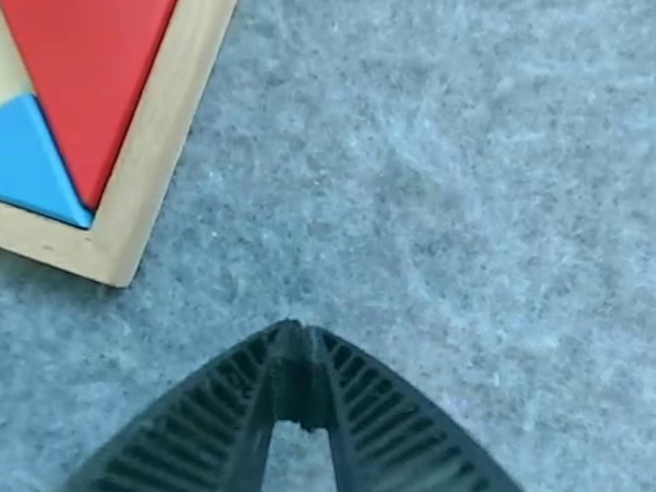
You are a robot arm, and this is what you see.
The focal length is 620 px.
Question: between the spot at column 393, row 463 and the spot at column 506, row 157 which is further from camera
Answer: spot at column 506, row 157

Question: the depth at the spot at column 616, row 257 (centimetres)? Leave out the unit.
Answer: 13.3

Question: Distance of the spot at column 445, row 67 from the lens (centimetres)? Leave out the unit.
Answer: 14.1

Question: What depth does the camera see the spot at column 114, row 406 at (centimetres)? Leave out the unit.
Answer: 13.9

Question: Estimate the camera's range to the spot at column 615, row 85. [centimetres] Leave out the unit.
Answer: 13.7

